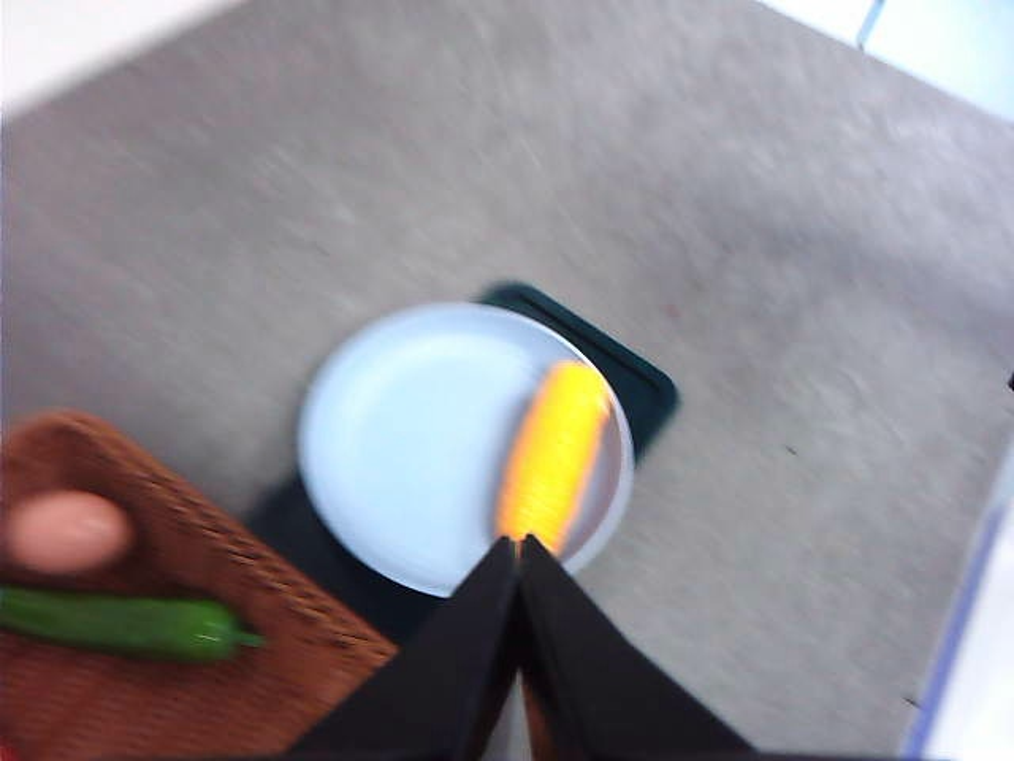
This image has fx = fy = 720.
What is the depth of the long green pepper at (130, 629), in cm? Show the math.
True size ≈ 2.8 cm
Edge pixels: (129, 656), (133, 597)
Apparent size = √((133 - 129)² + (656 - 597)²) = 59 px
Distance from the camera = focal length · true size / apparent size = 720 · 2.8 / 59 = 34.2 cm
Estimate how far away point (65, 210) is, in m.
0.558
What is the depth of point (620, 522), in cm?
46.3
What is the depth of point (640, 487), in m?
0.479
